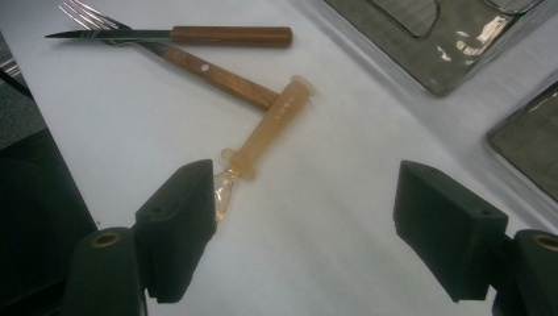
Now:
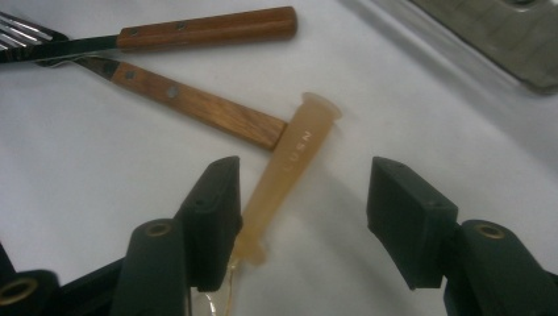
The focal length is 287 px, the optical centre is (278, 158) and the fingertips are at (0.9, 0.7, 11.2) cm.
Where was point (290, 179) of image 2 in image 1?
[278, 125]
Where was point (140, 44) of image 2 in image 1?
[186, 36]
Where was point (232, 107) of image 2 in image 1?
[244, 81]
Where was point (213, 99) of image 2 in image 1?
[232, 75]
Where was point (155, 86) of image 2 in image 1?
[194, 63]
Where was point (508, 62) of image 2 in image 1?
[419, 76]
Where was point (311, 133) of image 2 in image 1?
[294, 98]
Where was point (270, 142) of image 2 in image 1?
[267, 104]
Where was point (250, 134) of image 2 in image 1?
[255, 98]
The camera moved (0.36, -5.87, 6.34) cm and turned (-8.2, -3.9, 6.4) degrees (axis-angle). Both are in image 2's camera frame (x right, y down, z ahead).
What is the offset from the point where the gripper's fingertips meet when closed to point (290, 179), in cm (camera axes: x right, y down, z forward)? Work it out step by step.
In image 1: (278, 125)
Lens distortion: small
With the camera's turn undone = (278, 125) rotated by (8.2, 3.9, -6.4) degrees = (292, 81)
Parallax in y = 81 − 179 = -98 px
Pixels from centre = 81 − 158 = -77 px
Depth = (focal length × move down − pixels from centre × move ahead) / parallax = (287 × (-5.87) − (-77) × 6.34) / (-98) = (-1684.69 − (-488.18)) / (-98) = -1196.51 / (-98) = 12.2 cm
Right of the camera = (x − centre x) × depth / focal length = (290 − 278) × 12.2 / 287 = 0.5 cm
Down from the camera = (y − centre y) × depth / focal length = (179 − 158) × 12.2 / 287 = 0.9 cm
Offset = (right, down, depth) − fingertips = (0.5, 0.9, 12.2) − (0.9, 0.7, 11.2) = (-0.4, 0.2, 1.0) cm
Between the fingers? maybe
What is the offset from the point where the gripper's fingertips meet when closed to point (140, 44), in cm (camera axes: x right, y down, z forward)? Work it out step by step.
In image 1: (186, 36)
Lens distortion: small
With the camera's turn undone = (186, 36) rotated by (8.2, 3.9, -6.4) degrees = (185, -2)
Parallax in y = -2 − 44 = -46 px
Pixels from centre = -2 − 158 = -160 px
Depth = (focal length × move down − pixels from centre × move ahead) / parallax = (287 × (-5.87) − (-160) × 6.34) / (-46) = (-1684.69 − (-1014.4)) / (-46) = -670.29 / (-46) = 14.6 cm
Right of the camera = (x − centre x) × depth / focal length = (140 − 278) × 14.6 / 287 = -7.0 cm
Down from the camera = (y − centre y) × depth / focal length = (44 − 158) × 14.6 / 287 = -5.8 cm
Offset = (right, down, depth) − fingertips = (-7.0, -5.8, 14.6) − (0.9, 0.7, 11.2) = (-7.9, -6.5, 3.4) cm
Between the fingers? no
